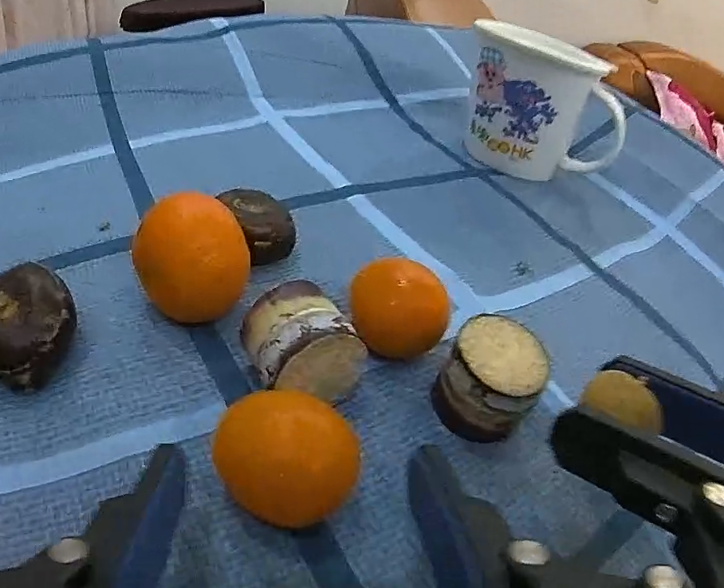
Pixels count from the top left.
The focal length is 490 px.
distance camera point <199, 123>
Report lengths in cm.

30.2 centimetres

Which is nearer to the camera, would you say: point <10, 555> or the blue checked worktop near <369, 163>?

point <10, 555>

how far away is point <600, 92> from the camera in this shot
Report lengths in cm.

28.4 centimetres

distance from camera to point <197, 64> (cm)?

32.1 centimetres

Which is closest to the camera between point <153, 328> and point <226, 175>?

point <153, 328>

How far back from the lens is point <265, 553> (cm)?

11.8 centimetres

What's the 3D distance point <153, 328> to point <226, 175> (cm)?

12.1 centimetres

